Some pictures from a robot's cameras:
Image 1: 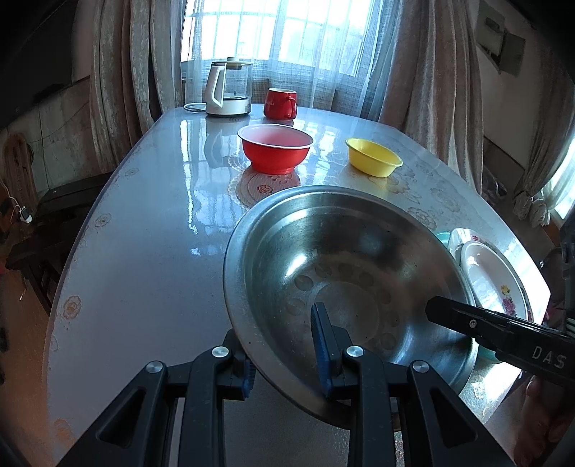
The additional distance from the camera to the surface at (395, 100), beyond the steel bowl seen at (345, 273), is 66.1 cm.
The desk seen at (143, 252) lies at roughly 18.5 cm from the camera.
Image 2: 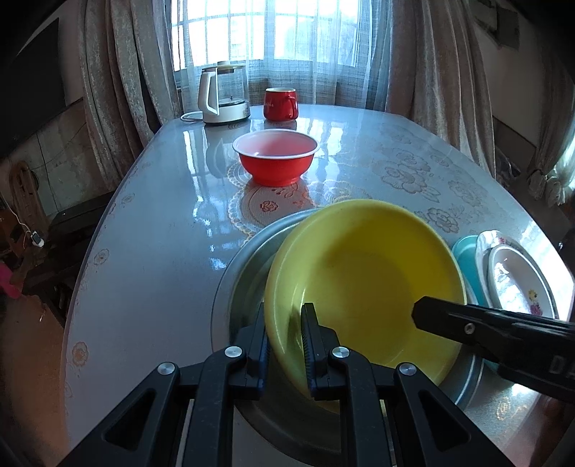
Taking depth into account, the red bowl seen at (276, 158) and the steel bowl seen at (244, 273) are 15.5 cm apart.
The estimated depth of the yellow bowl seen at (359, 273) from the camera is 13.4 cm.
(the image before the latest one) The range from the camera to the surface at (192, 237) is 20.7 cm.
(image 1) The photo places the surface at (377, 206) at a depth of 17.3 cm.
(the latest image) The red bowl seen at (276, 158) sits 23.1 cm from the camera.
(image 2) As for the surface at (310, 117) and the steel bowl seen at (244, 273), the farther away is the surface at (310, 117).
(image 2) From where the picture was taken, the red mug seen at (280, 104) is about 45.8 cm away.
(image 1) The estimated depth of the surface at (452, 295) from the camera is 13.2 cm.
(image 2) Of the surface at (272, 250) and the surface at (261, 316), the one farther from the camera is the surface at (272, 250).
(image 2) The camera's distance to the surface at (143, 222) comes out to 23.8 cm.
